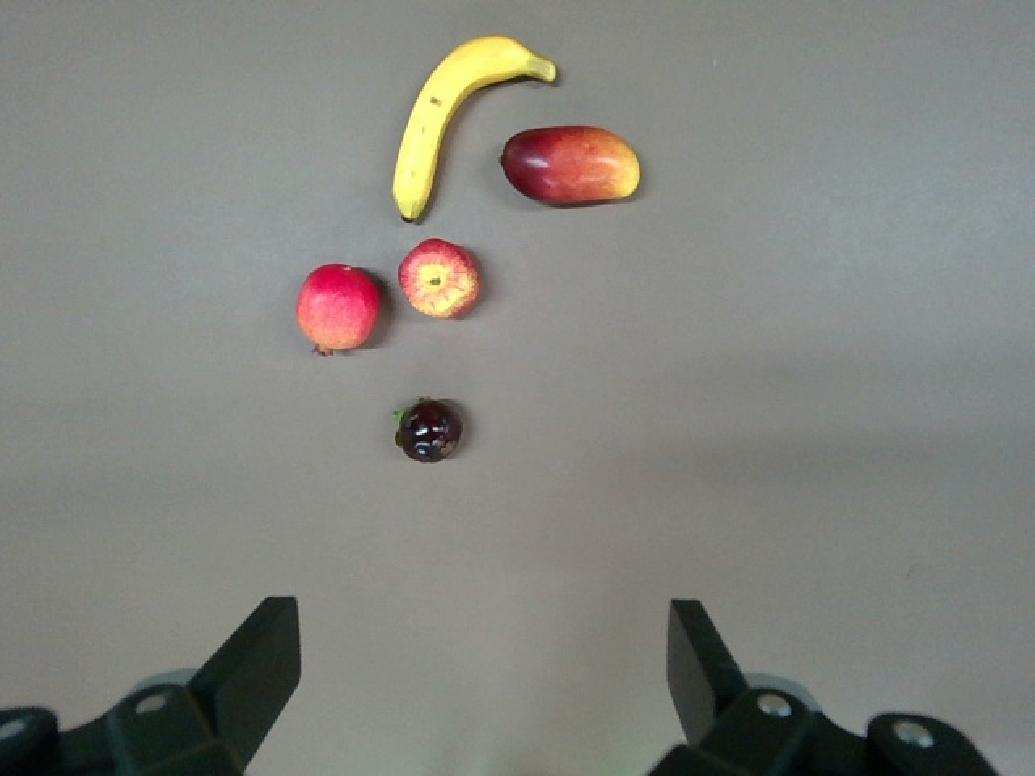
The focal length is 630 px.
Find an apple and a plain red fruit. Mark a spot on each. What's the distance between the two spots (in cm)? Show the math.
Apple: at (440, 275), depth ≈ 55.0 cm
Plain red fruit: at (340, 299), depth ≈ 55.7 cm
Gap in the image plane ≈ 9.2 cm
Depth gap = 55.7 − 55.0 = 0.7 cm
Straight-line distance = √(gap in the image plane² + depth gap²) = √(9.2² + 0.7²) = 9.2 cm
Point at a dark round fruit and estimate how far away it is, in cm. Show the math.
Location: (429, 424)
Opposite edges: (424, 462), (433, 399)
Size in the image = √((433 − 424)² + (462 − 399)²) = 64 px
True size ≈ 6.0 cm
Depth = focal length × true size ÷ size in the image = 630 × 6.0 ÷ 64 = 59.1 cm
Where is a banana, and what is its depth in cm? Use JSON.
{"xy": [487, 60], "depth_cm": 54.5}
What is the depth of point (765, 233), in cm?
58.2
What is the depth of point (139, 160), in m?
0.614
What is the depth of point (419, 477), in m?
0.647
